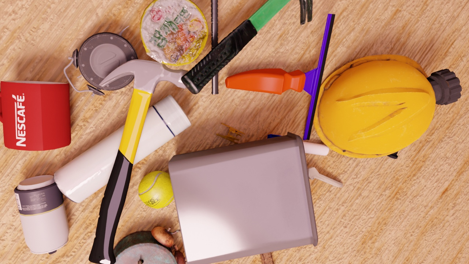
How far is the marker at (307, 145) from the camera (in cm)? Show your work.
Edges: (267, 137), (329, 150)
Actual size across the line of sight ~ 12.9 cm
Apparent size = sqrt((329 - 267)**2 + (150 - 137)**2) = 63 px
Focal length ~ 340 px
Distance from the camera = focal length * actual size / apparent size = 340 * 12.9 / 63 = 69.6 cm
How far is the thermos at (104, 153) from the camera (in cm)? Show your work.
Edges: (60, 191), (181, 108)
Actual size across the line of sight ~ 24.8 cm
Apparent size = sqrt((181 - 60)**2 + (191 - 108)**2) = 147 px
Distance from the camera = focal length * actual size / apparent size = 340 * 24.8 / 147 = 57.4 cm
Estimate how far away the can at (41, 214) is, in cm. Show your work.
Edges: (35, 176), (52, 253)
Actual size across the line of sight ~ 12.9 cm
Apparent size = sqrt((52 - 35)**2 + (253 - 176)**2) = 79 px
Distance from the camera = focal length * actual size / apparent size = 340 * 12.9 / 79 = 55.5 cm
